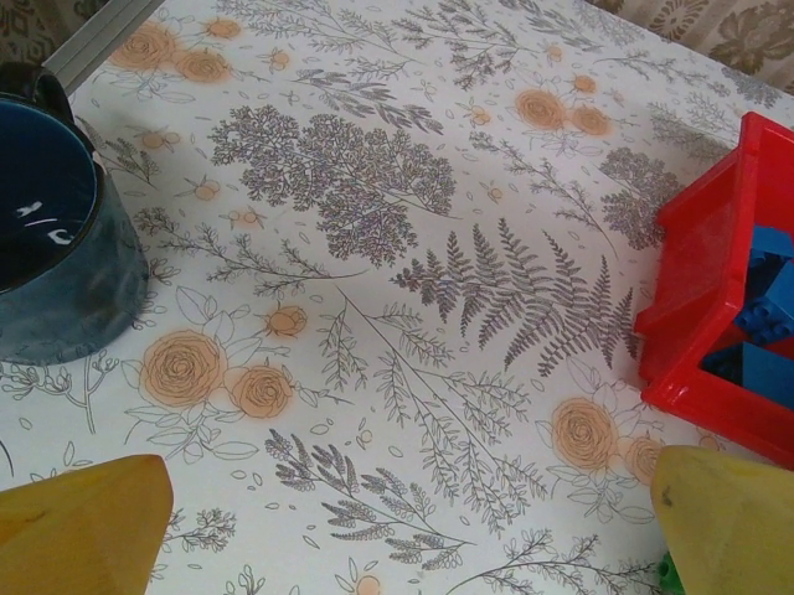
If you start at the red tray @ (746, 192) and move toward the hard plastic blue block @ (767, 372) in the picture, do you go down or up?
down

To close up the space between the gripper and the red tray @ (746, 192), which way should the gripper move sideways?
right

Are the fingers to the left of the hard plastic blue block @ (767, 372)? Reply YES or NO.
YES.

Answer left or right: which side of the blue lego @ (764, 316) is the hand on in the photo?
left

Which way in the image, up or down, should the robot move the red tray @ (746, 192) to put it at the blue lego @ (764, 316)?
down

